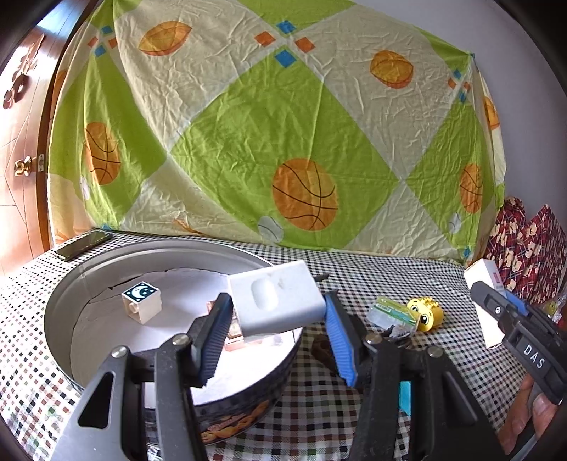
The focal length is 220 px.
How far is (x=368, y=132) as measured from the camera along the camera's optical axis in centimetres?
41.3

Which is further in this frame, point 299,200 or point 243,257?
point 299,200

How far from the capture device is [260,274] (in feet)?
0.389

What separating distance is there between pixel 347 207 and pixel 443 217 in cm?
32.5

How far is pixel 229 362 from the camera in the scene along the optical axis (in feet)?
0.607

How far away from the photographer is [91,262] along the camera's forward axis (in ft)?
0.665

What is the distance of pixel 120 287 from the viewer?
0.813 ft

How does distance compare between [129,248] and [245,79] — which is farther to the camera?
[245,79]

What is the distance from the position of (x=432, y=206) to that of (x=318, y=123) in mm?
386

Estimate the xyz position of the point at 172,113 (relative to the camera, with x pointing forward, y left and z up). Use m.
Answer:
(0.366, 0.225, 0.278)

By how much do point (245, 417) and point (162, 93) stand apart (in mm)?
555

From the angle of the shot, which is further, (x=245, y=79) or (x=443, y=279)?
(x=443, y=279)

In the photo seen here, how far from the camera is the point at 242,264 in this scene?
30.1 centimetres

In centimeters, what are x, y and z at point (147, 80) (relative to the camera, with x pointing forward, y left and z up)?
(32.2, 29.4, 36.8)

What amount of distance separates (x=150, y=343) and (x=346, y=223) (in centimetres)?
46.1

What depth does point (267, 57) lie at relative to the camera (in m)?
0.339

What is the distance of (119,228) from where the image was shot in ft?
1.426
